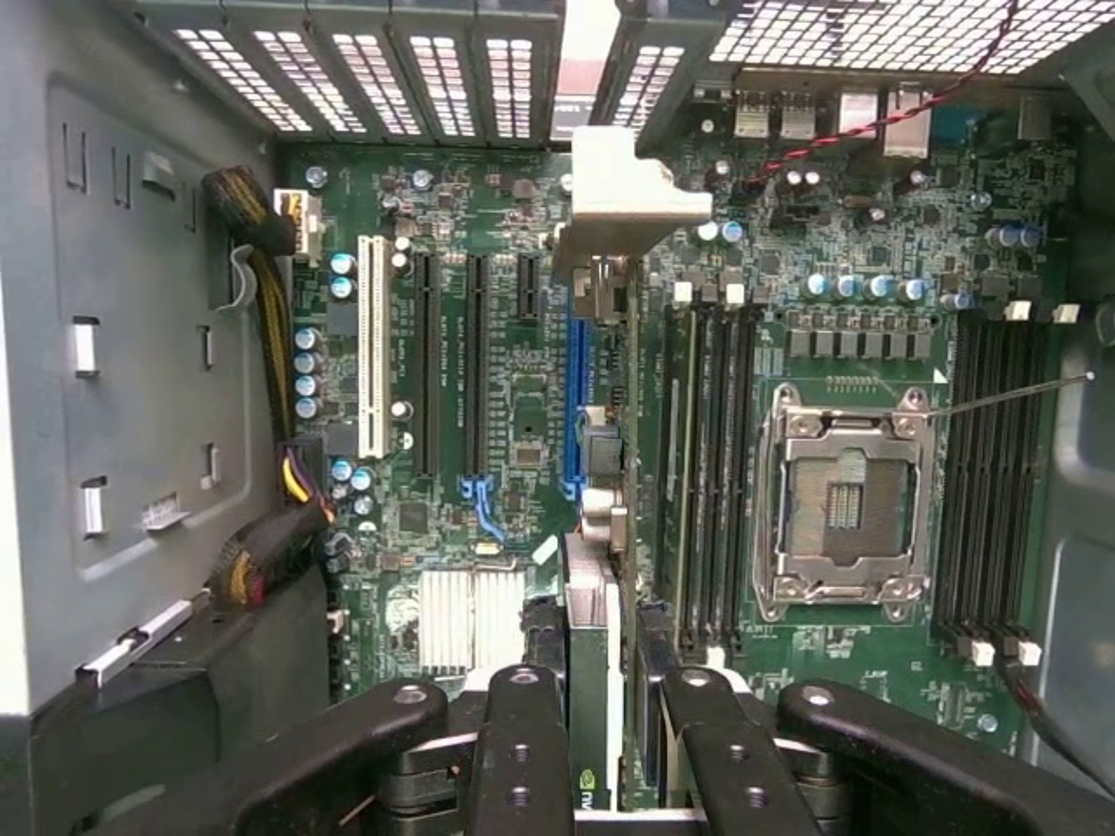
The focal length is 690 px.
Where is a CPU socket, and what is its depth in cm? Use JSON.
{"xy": [842, 474], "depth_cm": 28.8}
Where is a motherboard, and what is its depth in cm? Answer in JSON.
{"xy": [861, 291], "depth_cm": 28.3}
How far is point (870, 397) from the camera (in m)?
0.288
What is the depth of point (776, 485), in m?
0.288
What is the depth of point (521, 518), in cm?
28.7
